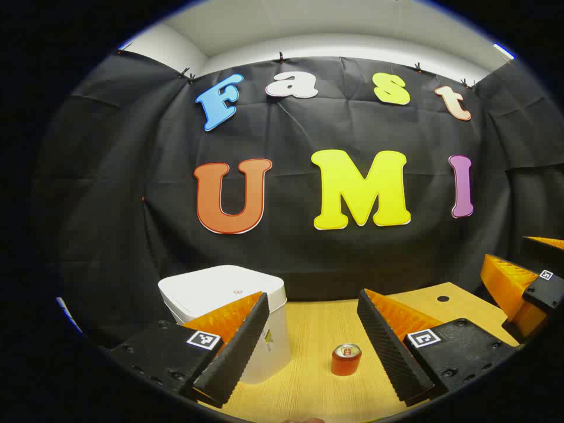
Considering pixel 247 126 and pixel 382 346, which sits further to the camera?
pixel 247 126

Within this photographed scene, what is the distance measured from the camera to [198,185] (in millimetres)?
665

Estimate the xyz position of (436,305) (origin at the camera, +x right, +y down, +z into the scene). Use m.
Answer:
(0.531, 0.393, 0.418)

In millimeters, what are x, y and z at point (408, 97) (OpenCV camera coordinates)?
(532, -602, 552)

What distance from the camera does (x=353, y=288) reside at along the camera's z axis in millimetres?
601

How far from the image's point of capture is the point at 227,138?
67.7 cm

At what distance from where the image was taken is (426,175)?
53.3 cm

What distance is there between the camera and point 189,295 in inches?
9.40

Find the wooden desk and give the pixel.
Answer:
(312, 382)

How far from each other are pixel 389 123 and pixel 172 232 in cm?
97.9

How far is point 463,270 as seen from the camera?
1.626 ft

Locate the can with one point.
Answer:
[346,359]

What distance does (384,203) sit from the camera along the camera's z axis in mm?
553

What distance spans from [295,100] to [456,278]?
1128 millimetres

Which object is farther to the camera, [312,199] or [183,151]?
[183,151]

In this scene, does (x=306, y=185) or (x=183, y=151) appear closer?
(x=306, y=185)

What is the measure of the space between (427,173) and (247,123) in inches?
28.92

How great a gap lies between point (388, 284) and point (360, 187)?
1.421ft

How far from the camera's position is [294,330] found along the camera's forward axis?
0.472m
